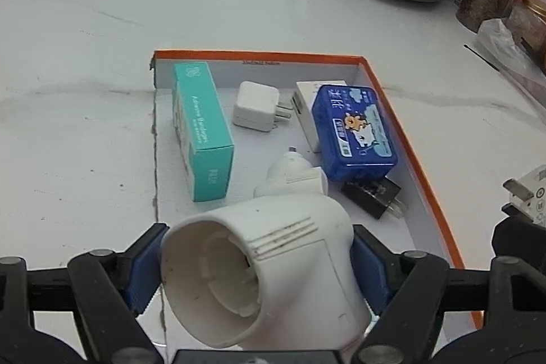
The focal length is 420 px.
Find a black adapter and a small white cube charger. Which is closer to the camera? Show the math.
Black adapter: pixel (373, 198), depth ≈ 36.0 cm
Small white cube charger: pixel (256, 107), depth ≈ 39.8 cm
Compare the depths: 36.0 < 39.8
Closer to the camera: black adapter
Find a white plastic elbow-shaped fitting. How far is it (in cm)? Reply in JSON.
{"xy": [262, 280], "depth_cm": 9.8}
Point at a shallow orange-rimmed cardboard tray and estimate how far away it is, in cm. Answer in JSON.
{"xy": [432, 204], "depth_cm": 33.6}
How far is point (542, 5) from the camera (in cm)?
59.1
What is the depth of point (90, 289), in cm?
8.3
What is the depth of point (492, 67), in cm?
60.0
